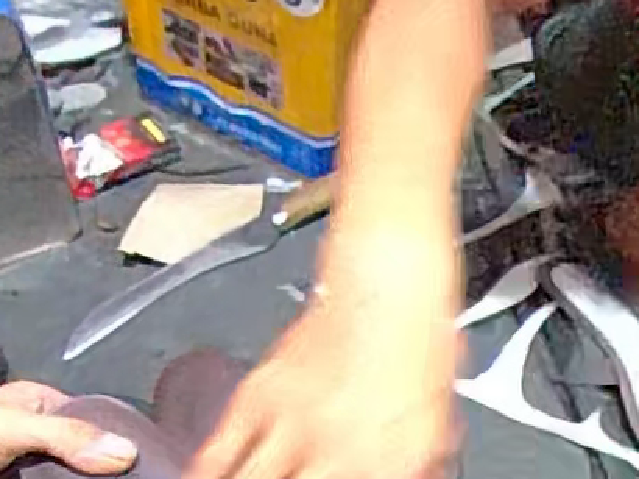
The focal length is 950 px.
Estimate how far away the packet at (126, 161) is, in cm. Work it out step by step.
Opposite edges: (67, 182), (173, 139)
True size ≈ 10.7 cm
Size in pixels = √((173 - 67)² + (182 - 139)²) = 114 px
Depth = focal length · true size / size in pixels = 950 · 10.7 / 114 = 89.2 cm
